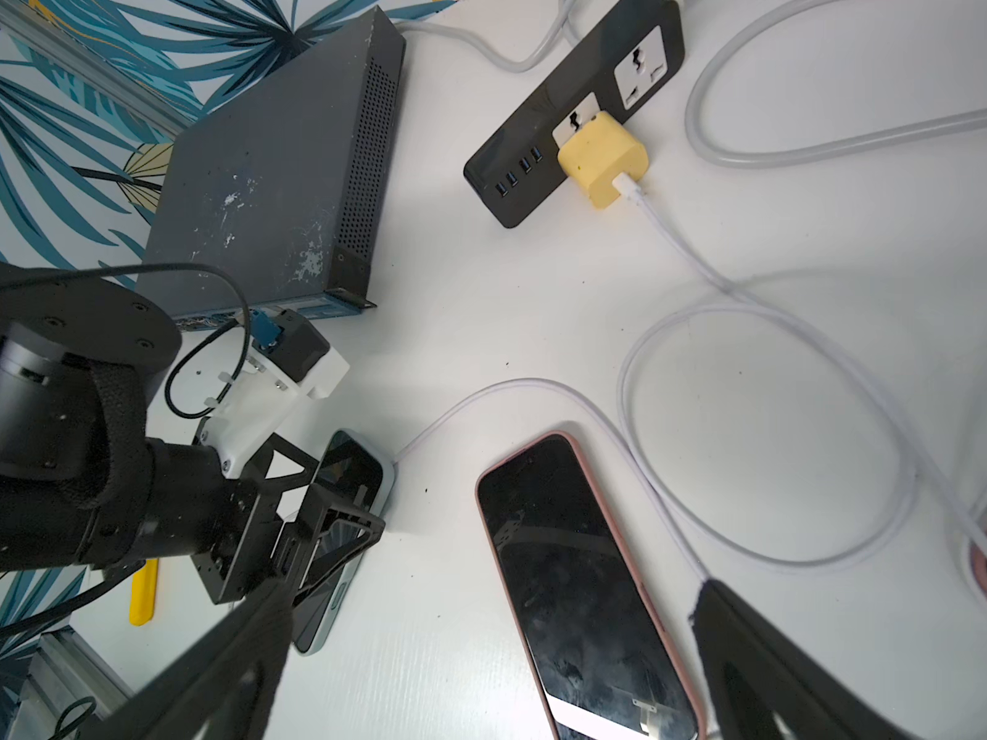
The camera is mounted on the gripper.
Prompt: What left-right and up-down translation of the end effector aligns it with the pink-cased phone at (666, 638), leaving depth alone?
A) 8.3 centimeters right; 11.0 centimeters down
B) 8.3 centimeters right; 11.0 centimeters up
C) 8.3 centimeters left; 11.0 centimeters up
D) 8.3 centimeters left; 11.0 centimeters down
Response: A

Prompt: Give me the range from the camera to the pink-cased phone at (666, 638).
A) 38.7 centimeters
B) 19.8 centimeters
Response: B

